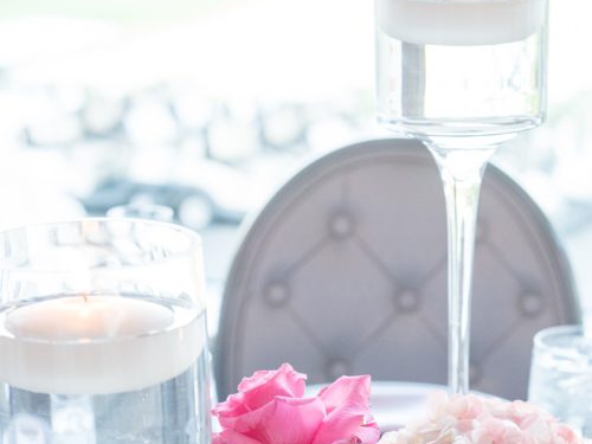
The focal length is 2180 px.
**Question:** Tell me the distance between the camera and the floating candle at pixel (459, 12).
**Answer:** 1.23 m.

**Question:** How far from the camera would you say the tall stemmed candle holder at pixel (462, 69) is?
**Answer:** 1.24 m.

